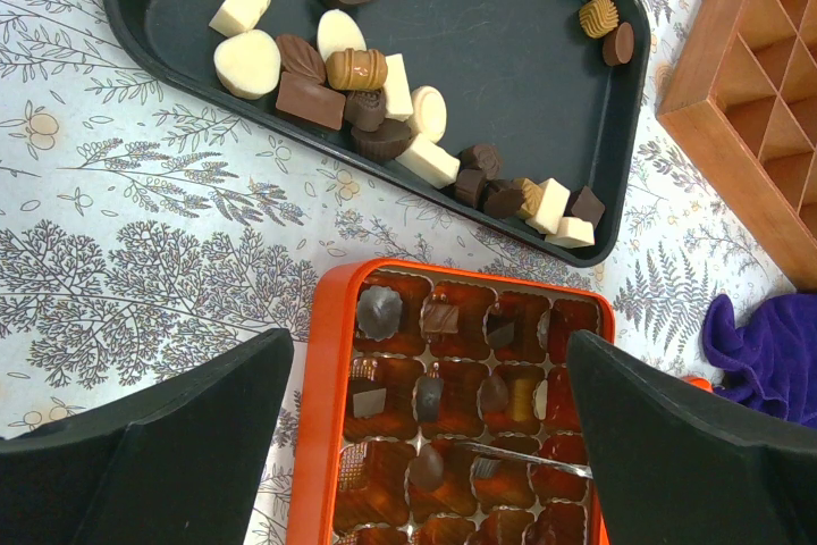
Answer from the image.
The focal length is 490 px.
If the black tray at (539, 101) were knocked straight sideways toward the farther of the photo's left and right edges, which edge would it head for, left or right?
left
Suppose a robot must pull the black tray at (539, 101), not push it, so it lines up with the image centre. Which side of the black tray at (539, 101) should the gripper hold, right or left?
left
